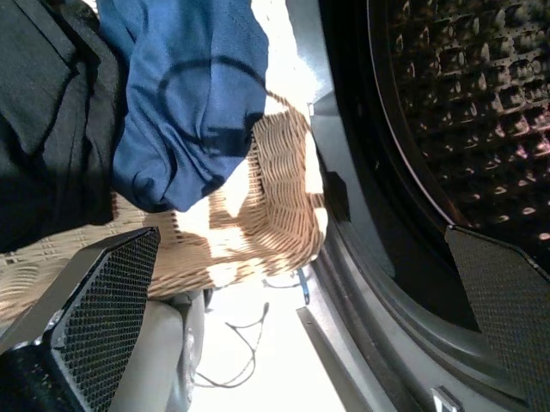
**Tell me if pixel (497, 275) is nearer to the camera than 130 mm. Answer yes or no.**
Yes.

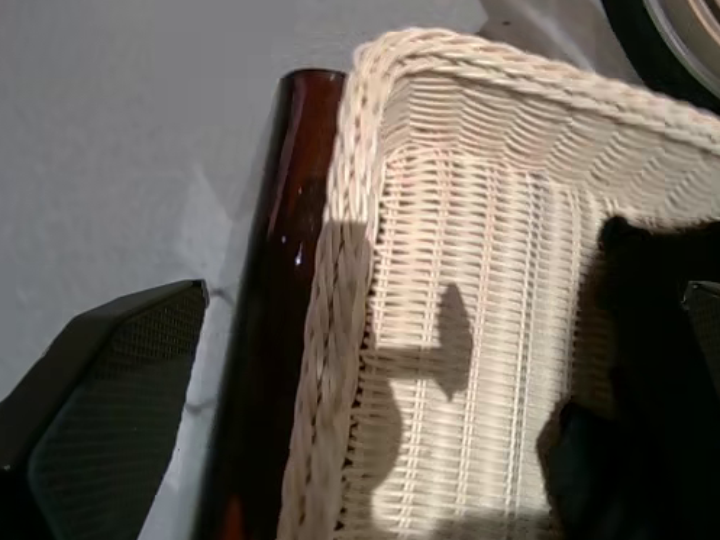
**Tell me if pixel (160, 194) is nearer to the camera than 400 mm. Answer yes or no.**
No.

